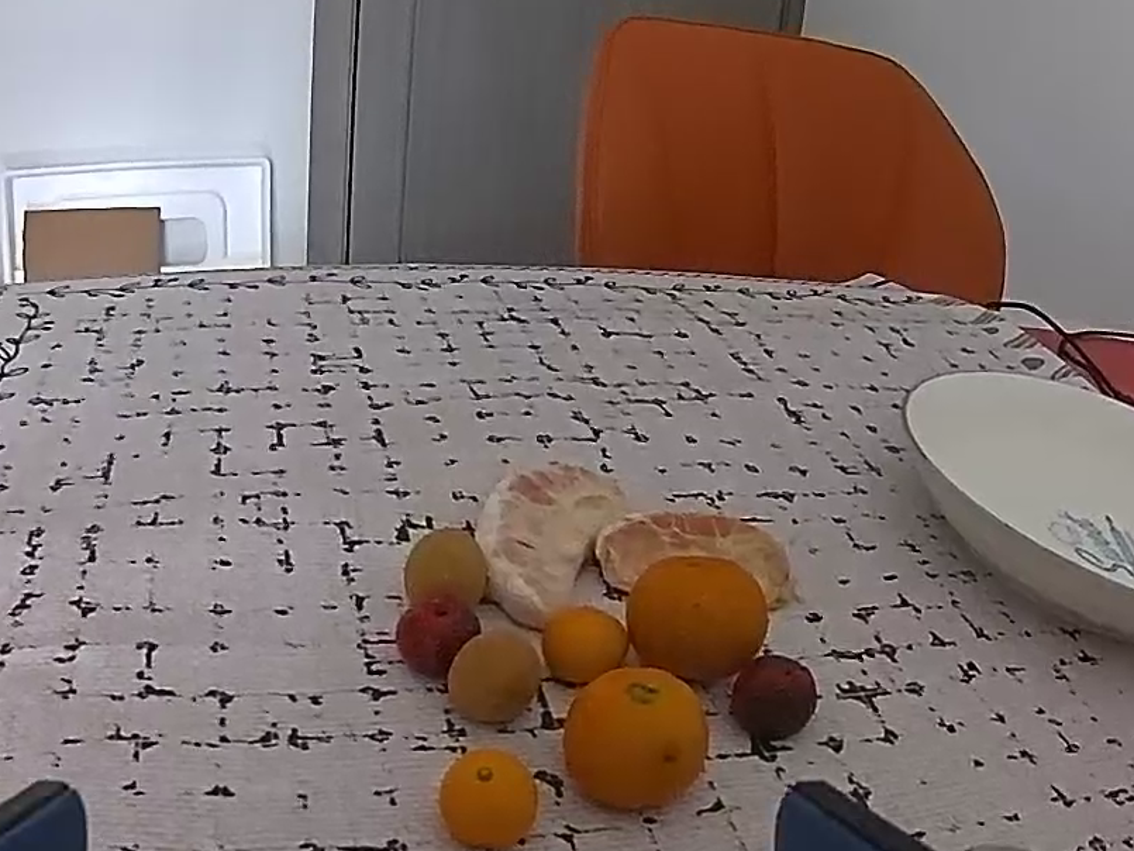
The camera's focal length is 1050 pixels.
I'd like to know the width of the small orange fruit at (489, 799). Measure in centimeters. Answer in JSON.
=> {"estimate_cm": 2.5}
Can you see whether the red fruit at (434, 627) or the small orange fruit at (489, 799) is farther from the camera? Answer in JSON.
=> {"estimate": "red fruit"}
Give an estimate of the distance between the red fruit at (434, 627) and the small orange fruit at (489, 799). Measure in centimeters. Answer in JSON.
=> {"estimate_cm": 6.9}
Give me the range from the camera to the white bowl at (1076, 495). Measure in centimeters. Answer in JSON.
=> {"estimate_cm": 43.5}
